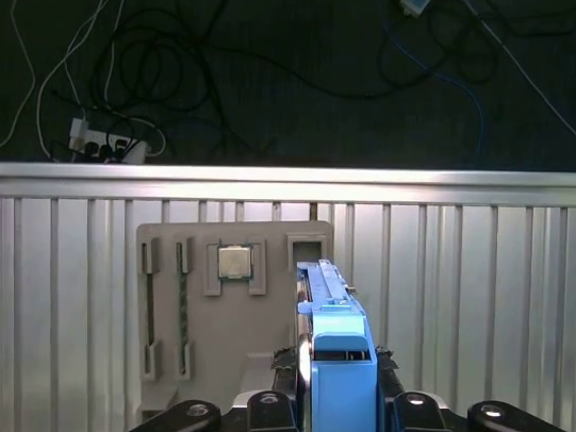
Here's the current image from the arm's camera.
* **larger camera distance the grey fixture plate at (284,325) or the disk at (336,372):** the grey fixture plate
* **viewer distance to the processor at (236,263):** 43.9 cm
* **Euclidean distance the processor at (236,263) to the disk at (336,372):** 31.7 cm
* **the point at (158,299) depth (from camera):** 45.3 cm
* **sensor-to-point at (11,99) distance:** 130.9 cm
* **range the grey fixture plate at (284,325) to the point at (310,413):** 32.5 cm
